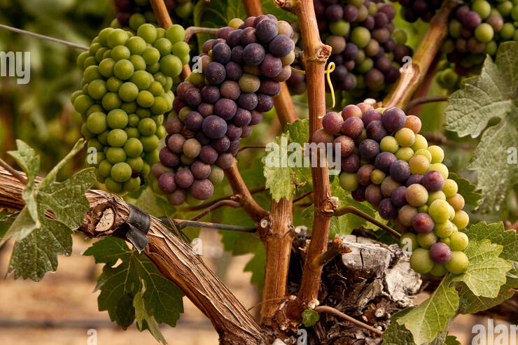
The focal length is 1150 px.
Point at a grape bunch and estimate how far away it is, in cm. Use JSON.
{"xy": [222, 106], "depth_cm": 63.7}
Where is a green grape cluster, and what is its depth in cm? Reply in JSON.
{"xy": [129, 99], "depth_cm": 65.0}
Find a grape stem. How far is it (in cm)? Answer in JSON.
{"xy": [283, 102], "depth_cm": 74.9}
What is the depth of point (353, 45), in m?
0.77
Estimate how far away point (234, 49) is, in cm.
63.8
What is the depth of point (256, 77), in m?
0.64
